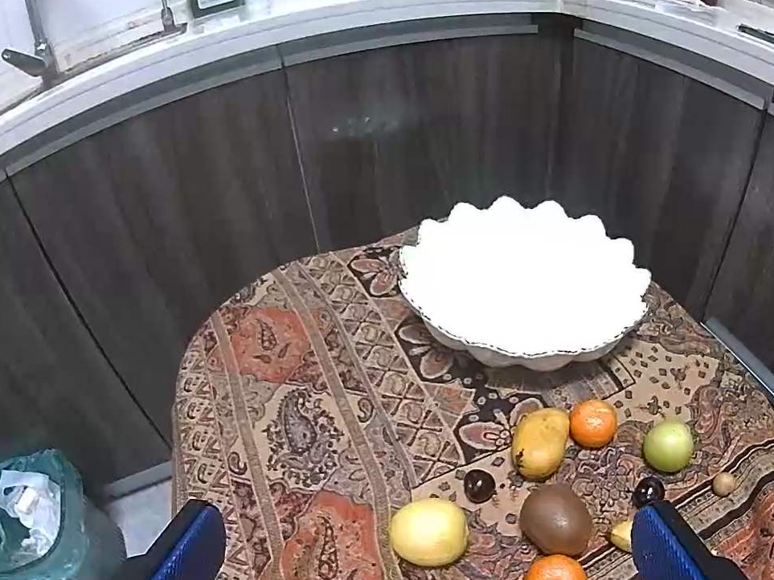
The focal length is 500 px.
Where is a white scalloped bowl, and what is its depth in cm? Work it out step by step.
Location: (507, 283)
Edges: (401, 272), (644, 294)
Span in pixels = sqrt((644 - 401)**2 + (294 - 272)**2) = 244 px
True span ~ 27.4 cm
Distance = focal length * true span / span in pixels = 500 * 27.4 / 244 = 56.1 cm
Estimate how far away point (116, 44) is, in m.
0.744
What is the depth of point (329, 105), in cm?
59.8
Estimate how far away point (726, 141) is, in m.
0.475
